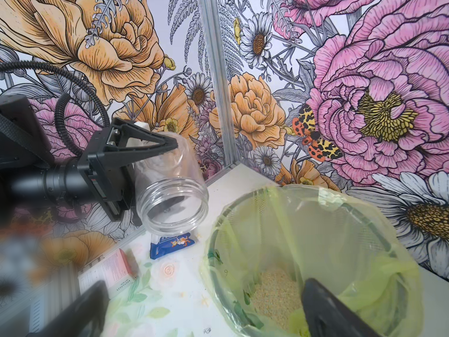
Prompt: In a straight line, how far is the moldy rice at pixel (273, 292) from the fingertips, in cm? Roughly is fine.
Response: 41 cm

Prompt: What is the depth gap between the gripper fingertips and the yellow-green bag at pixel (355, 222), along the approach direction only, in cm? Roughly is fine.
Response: 16 cm

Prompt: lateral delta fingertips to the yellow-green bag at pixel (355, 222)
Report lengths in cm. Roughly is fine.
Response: right 21 cm

